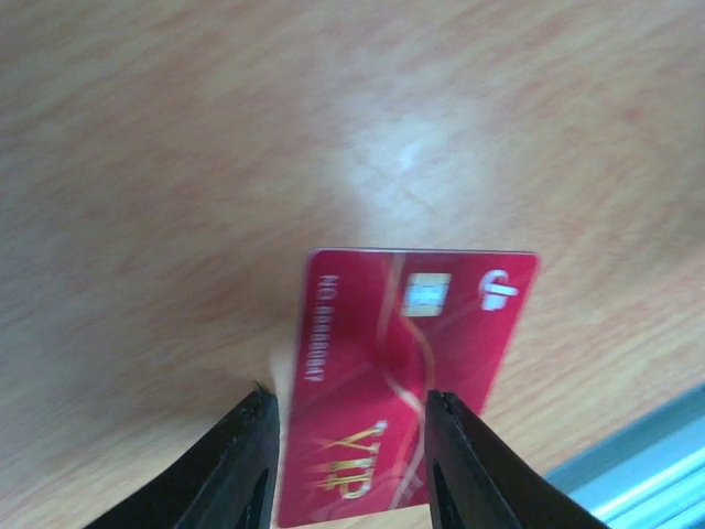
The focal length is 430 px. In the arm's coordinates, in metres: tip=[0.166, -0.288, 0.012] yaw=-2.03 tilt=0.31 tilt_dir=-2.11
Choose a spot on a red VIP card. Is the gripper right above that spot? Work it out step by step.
Red VIP card: at (400, 325)
Spot straight below the gripper: (344, 395)
Gap right in the picture ≈ 0.013 m
Gap up in the picture ≈ 0.017 m
Picture right, in the arm's axes = (cos(yaw), sin(yaw)) = (cos(-2.03), sin(-2.03)) = (-0.443, -0.896)
Picture up, in the arm's axes = (-sin(yaw), cos(yaw)) = (0.896, -0.443)
Move = gap right × picture right + gap up × picture up = 0.013 × (-0.443, -0.896) + 0.017 × (0.896, -0.443) = (0.009, -0.019) m
Target = tip + move = (0.166, -0.288) + (0.009, -0.019) = (0.175, -0.307) m
Length of the move = √(0.009² + (-0.019)²) = 0.021 m
Lined up (within 0.02 m)? 0.021 ≥ 0.02, so no
